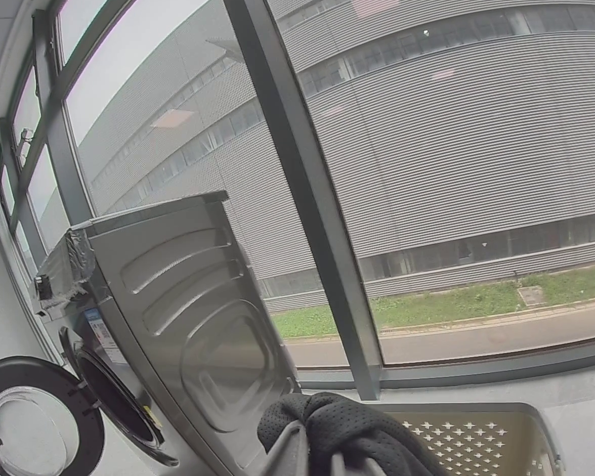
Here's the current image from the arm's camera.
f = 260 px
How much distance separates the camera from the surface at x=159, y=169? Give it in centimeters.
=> about 111.4 centimeters
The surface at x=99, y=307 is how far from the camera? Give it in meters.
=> about 0.340 meters
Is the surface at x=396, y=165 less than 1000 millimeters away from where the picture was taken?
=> yes
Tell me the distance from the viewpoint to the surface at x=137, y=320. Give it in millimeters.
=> about 386 millimeters
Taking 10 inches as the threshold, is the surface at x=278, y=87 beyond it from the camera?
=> yes
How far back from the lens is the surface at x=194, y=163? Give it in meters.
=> about 1.015 meters
